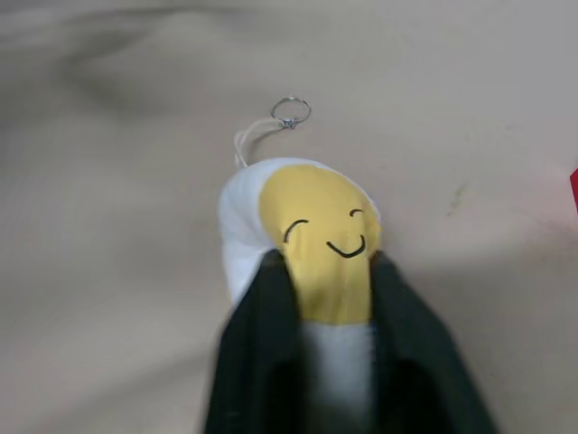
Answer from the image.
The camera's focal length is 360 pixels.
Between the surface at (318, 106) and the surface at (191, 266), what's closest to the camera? surface at (191, 266)
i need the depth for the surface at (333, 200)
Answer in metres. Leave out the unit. 0.078
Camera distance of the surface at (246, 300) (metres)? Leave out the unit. 0.071
